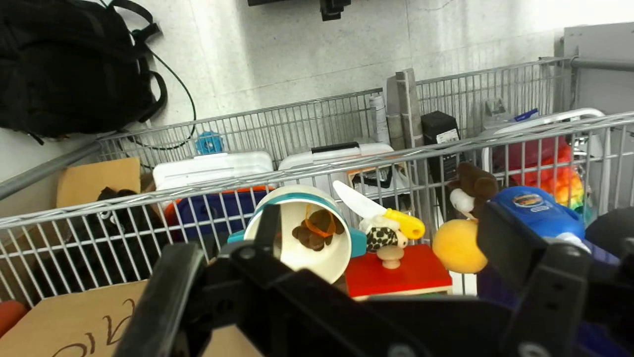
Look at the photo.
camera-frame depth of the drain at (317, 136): I can't find the drain in this picture.
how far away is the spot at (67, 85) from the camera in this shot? Its depth is about 780 millimetres.
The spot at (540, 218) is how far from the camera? 388 millimetres.
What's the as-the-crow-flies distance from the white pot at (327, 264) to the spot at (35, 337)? roughly 341 millimetres
